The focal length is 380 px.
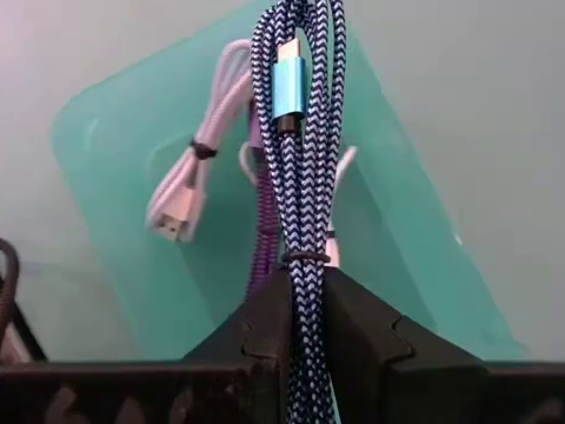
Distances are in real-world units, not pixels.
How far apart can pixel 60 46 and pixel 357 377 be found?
23.3 centimetres

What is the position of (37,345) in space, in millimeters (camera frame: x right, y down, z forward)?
(-140, 76, 210)

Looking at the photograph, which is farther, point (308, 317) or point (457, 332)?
point (457, 332)

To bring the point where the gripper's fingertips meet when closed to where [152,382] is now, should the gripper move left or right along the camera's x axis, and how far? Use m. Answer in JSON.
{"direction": "left", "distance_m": 0.019}

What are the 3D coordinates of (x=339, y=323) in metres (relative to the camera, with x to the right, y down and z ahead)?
(0.012, 0.024, 0.082)

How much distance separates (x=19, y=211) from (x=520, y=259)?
27.4cm

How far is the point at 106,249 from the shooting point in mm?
210

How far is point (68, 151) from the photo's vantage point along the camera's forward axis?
0.698 feet

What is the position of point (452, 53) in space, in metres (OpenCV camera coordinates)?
(0.089, -0.083, 0.201)

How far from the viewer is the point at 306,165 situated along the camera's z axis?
9.7cm

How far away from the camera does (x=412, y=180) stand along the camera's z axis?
7.83 inches

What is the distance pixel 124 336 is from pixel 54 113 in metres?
0.13

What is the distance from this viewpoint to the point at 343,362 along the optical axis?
0.269 ft

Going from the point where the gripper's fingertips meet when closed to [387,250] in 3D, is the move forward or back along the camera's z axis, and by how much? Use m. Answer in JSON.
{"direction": "forward", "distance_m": 0.089}

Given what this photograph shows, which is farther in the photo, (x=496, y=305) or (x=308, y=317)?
(x=496, y=305)

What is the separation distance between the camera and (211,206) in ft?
0.68

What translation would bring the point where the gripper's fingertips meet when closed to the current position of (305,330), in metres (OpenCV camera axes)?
(-0.002, 0.007, -0.021)

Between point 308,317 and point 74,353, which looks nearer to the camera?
point 308,317

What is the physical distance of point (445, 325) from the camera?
19.5 centimetres

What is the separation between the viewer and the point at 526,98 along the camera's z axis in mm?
198

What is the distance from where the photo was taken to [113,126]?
211 mm

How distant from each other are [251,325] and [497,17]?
21.5 centimetres

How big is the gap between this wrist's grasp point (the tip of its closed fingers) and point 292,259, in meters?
0.02

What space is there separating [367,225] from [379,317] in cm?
13.0

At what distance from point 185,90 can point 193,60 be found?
0.02 metres
